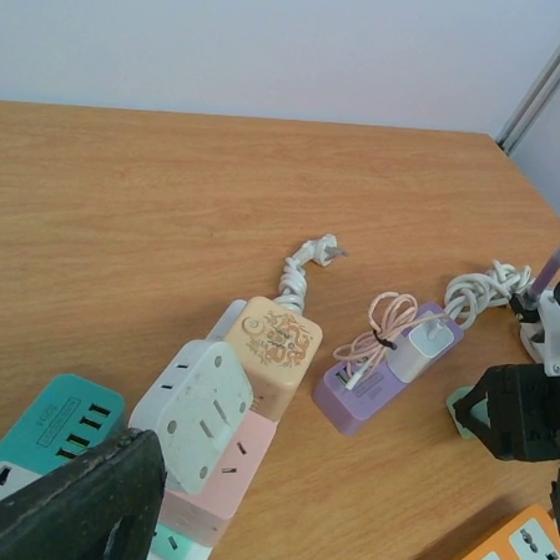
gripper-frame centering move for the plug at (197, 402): 0.075m to the left and 0.076m down
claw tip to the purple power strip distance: 0.283m
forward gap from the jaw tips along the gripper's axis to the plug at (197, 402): 0.109m
